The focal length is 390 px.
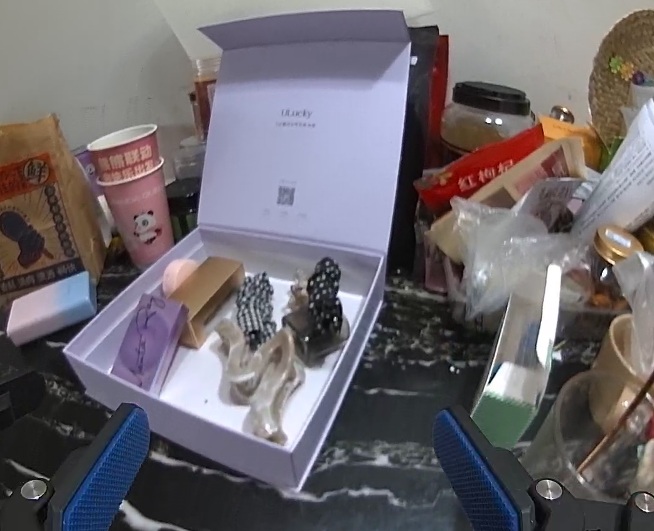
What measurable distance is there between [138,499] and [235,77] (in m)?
0.438

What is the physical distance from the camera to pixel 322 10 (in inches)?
12.37

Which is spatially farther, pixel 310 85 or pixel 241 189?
pixel 241 189

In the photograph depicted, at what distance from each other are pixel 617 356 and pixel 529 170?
178 millimetres

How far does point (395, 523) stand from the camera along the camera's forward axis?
0.705ft

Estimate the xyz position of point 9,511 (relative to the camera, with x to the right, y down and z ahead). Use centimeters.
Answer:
(-6.4, 4.9, 4.6)

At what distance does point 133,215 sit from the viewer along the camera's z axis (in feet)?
1.366

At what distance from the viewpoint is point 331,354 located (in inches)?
13.45

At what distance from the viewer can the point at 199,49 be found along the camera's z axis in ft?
1.534

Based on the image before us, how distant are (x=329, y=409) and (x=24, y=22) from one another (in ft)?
2.927

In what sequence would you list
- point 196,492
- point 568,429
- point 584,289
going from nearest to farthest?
point 568,429, point 196,492, point 584,289

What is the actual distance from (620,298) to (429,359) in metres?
0.219

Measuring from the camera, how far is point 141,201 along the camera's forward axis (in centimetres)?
41.3

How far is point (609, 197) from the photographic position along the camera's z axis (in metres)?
0.327

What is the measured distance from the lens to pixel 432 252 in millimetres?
411

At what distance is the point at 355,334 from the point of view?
0.977ft

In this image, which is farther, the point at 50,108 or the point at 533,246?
the point at 50,108

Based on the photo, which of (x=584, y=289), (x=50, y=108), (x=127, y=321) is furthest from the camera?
(x=50, y=108)

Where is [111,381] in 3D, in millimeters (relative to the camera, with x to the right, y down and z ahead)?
(-164, 87, 252)

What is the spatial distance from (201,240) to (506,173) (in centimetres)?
34.2

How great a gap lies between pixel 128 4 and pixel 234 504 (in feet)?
2.421

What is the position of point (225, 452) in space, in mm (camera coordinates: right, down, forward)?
(-69, 129, 238)

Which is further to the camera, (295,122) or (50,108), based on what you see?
(50,108)
